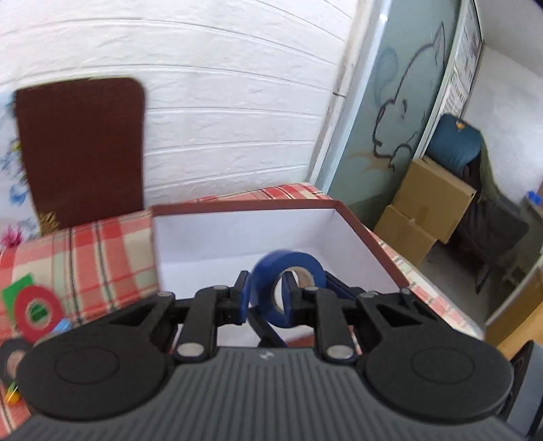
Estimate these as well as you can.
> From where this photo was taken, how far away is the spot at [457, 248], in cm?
The camera is 152.1 centimetres from the spot at [457, 248].
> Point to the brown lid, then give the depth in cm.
[81, 149], 28.3 centimetres
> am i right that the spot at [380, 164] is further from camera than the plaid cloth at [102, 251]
Yes
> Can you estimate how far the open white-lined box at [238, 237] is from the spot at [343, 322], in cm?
My estimate is 27.3 centimetres.
